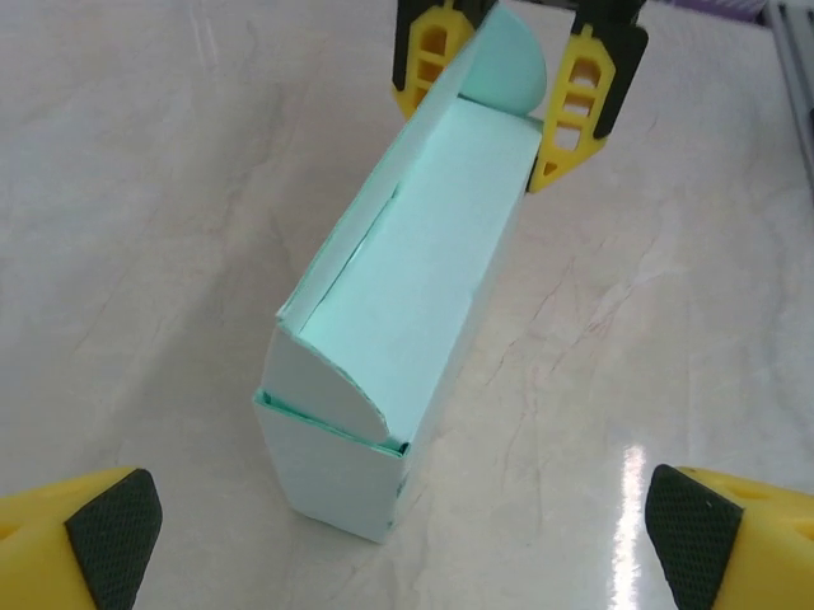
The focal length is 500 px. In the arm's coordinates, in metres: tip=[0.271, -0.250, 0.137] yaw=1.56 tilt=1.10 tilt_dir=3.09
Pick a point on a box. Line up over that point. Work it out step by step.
Box: at (407, 318)
Where the gripper would land: (377, 588)
Error right in the picture ≈ 0.002 m
Error up in the picture ≈ 0.050 m
Picture right, in the arm's axes = (cos(yaw), sin(yaw)) = (cos(1.56), sin(1.56)) = (0.011, 1.000)
Picture up, in the arm's axes = (-sin(yaw), cos(yaw)) = (-1.000, 0.011)
Move = error right × picture right + error up × picture up = 0.002 × (0.011, 1.000) + 0.050 × (-1.000, 0.011) = (-0.050, 0.003) m
Target = tip + move = (0.271, -0.250) + (-0.050, 0.003) = (0.221, -0.247) m
Length of the move = √((-0.050)² + 0.003²) = 0.050 m
Lined up before the move (within 0.02 m)? 0.050 ≥ 0.02, so no
